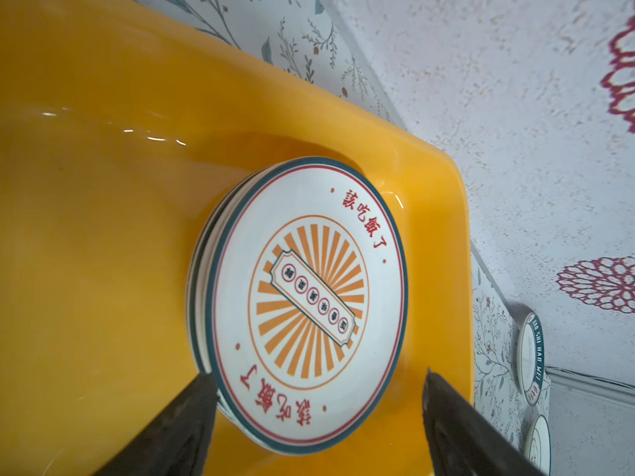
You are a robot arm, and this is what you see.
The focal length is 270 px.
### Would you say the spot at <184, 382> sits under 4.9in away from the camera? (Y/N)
N.

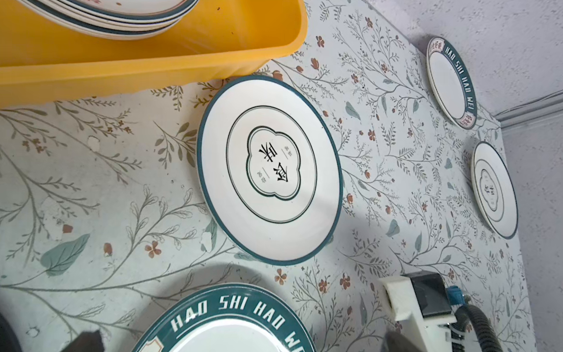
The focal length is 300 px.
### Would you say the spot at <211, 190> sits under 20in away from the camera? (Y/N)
Y.

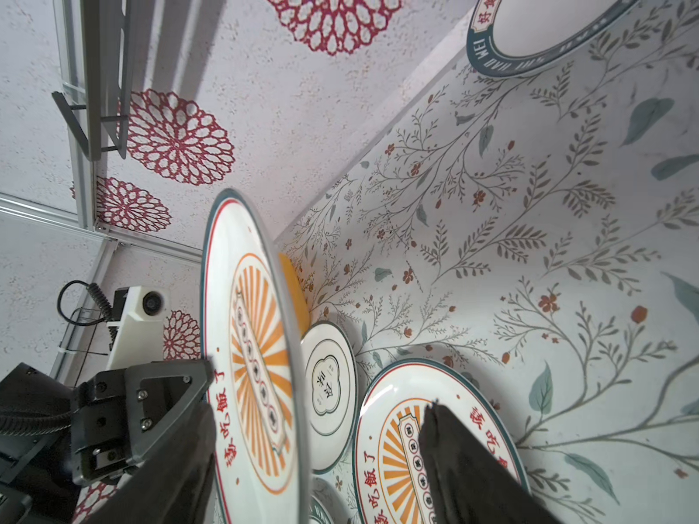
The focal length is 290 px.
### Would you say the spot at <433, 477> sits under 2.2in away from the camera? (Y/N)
N.

